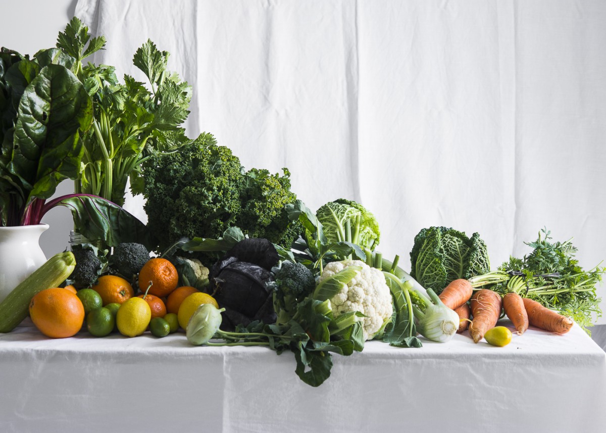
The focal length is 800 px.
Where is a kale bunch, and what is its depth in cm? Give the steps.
Pixel: (215, 196)
Endpoints: (145, 184), (299, 223)
Apparent size = √((299 − 145)² + (223 − 184)²) = 159 px
True size ≈ 28.6 cm
Distance = focal length × true size ÷ apparent size = 800 × 28.6 ÷ 159 = 143.9 cm
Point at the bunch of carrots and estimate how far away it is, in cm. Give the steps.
Pixel: (493, 306)
Endpoints: (440, 298), (572, 324)
Apparent size = √((572 − 440)² + (324 − 298)²) = 135 px
True size ≈ 22.5 cm
Distance = focal length × true size ÷ apparent size = 800 × 22.5 ÷ 135 = 133.3 cm
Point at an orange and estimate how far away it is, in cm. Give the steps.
Pixel: (57, 312)
Endpoints: (31, 300), (81, 324)
Apparent size = √((81 − 31)² + (324 − 300)²) = 55 px
True size ≈ 8.3 cm
Distance = focal length × true size ÷ apparent size = 800 × 8.3 ÷ 55 = 120.7 cm
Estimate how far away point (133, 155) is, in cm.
153.6
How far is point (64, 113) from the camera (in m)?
1.29
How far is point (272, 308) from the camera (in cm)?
125.8
